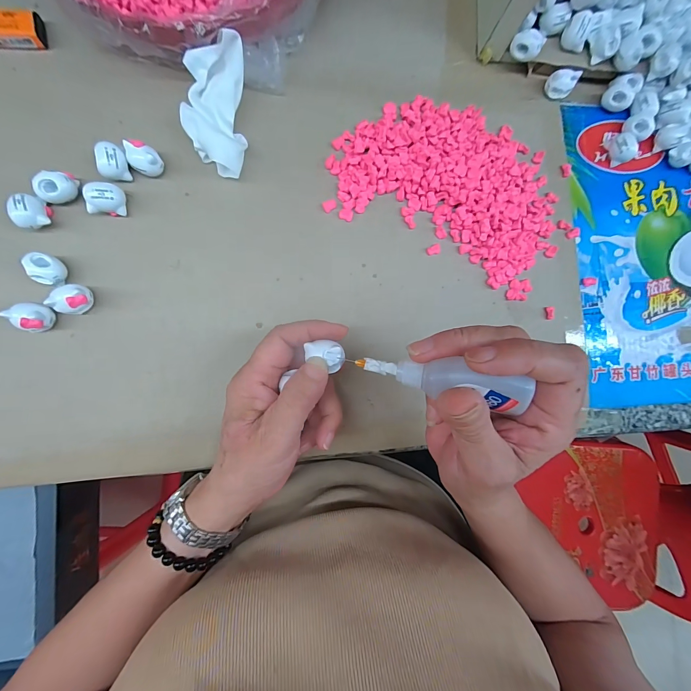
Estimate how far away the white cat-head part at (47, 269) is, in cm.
23.4
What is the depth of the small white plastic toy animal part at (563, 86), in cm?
30.5
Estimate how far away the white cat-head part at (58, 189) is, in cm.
24.0
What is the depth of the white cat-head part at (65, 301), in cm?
23.9
